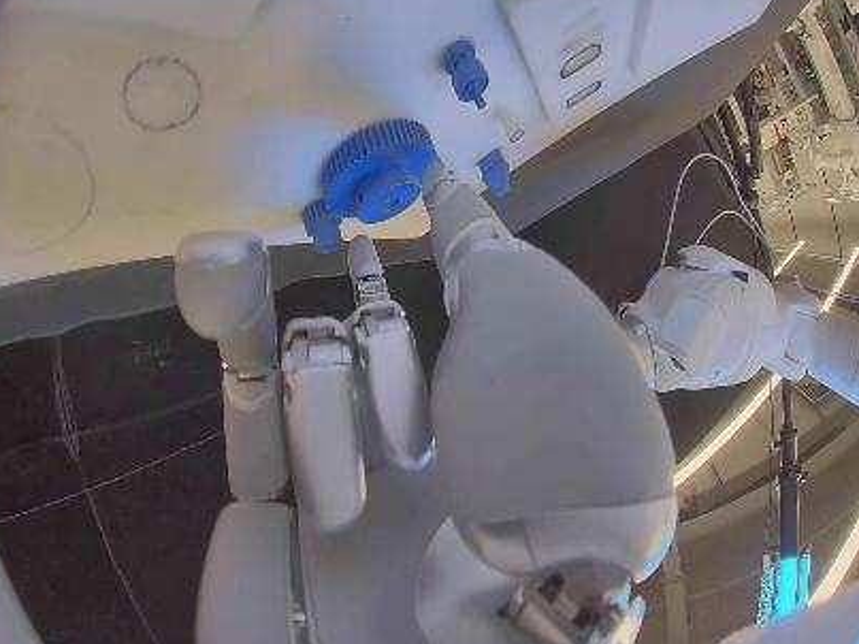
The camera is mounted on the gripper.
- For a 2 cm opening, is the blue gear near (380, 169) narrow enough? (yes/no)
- No
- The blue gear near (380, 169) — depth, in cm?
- 12.3 cm
